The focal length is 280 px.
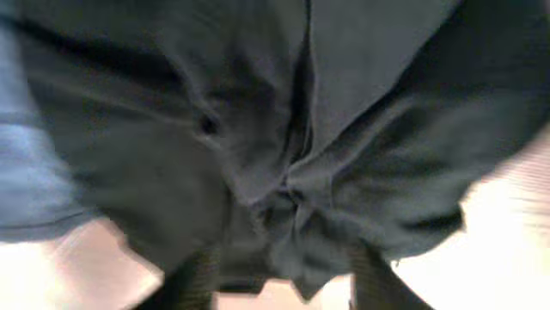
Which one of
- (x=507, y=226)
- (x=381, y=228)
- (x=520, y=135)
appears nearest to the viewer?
(x=520, y=135)

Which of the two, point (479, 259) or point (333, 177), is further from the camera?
point (479, 259)

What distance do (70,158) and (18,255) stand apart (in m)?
0.203

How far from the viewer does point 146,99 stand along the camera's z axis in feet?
0.446

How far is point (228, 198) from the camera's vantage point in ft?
0.540

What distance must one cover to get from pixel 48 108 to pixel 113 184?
54mm

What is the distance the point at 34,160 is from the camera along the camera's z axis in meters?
0.169

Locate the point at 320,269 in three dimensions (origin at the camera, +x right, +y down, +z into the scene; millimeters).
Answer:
(30, 73, 176)

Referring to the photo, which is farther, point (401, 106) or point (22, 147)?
point (22, 147)

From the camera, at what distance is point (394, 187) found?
0.464ft

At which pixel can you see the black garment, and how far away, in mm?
(284, 129), 139 mm

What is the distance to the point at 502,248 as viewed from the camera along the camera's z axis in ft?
0.652

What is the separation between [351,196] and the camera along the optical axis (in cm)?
14.9

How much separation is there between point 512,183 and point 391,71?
0.123 m

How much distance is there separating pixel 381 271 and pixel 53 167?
190 millimetres

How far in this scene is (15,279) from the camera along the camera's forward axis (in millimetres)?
294

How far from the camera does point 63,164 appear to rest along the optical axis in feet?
0.545

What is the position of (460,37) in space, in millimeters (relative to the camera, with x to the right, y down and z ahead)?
(78, -48, 115)
